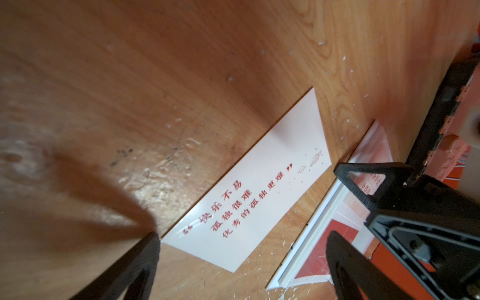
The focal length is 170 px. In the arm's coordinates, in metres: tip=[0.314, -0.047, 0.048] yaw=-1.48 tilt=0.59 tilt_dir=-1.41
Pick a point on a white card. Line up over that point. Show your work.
White card: at (235, 215)
Where the gripper would land: (219, 207)
Gap right in the picture ~ 0.014 m
Gap up in the picture ~ -0.014 m
Picture right, in the arm's axes = (cos(yaw), sin(yaw)) = (cos(-1.48), sin(-1.48)) = (0.091, -0.996)
Picture up, in the arm's axes = (-sin(yaw), cos(yaw)) = (0.996, 0.091)
Move = gap right * picture right + gap up * picture up = 0.014 * (0.091, -0.996) + (-0.014) * (0.996, 0.091) = (-0.013, -0.015) m
Target = tip + move = (0.314, -0.047) + (-0.013, -0.015) = (0.301, -0.062) m
Distance to move = sqrt((-0.013)**2 + (-0.015)**2) = 0.01985 m
Already lined up (within 0.02 m)? 0.01985 < 0.02, so yes
